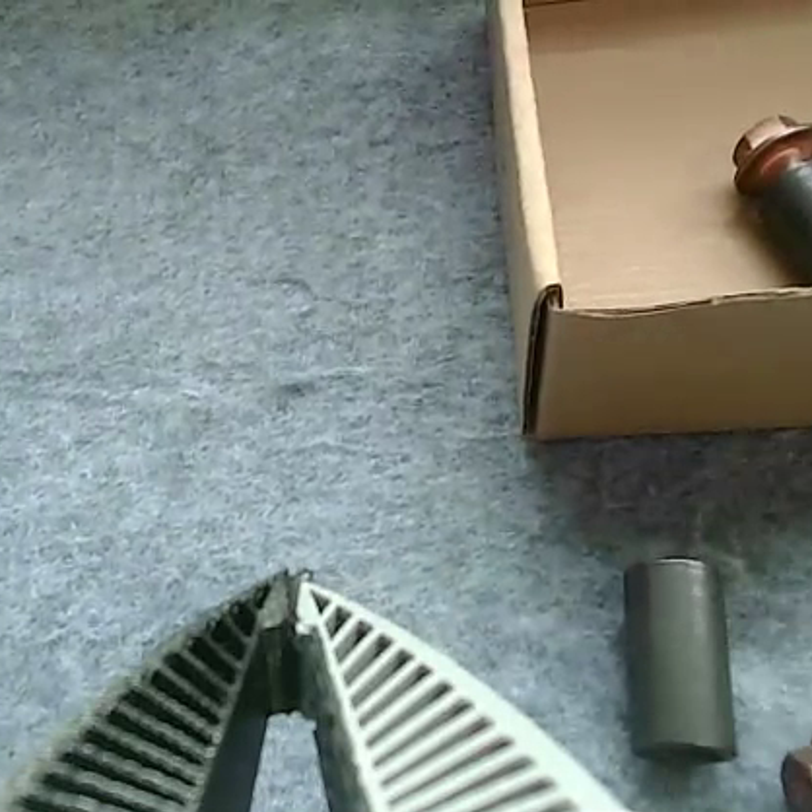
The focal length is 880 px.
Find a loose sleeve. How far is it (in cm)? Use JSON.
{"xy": [678, 659], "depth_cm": 15.6}
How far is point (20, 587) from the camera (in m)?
0.20
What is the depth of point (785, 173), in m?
0.20
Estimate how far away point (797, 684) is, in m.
0.17
